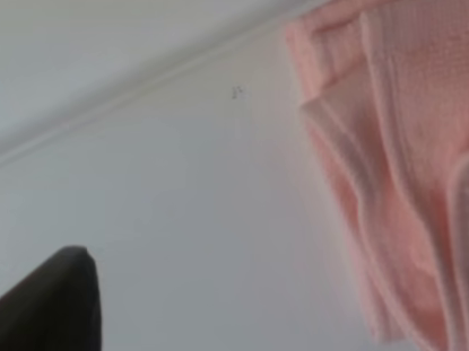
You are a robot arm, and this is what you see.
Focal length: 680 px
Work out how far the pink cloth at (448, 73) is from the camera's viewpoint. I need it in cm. ~21.8 cm
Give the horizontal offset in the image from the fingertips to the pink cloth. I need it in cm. 4.7 cm to the right
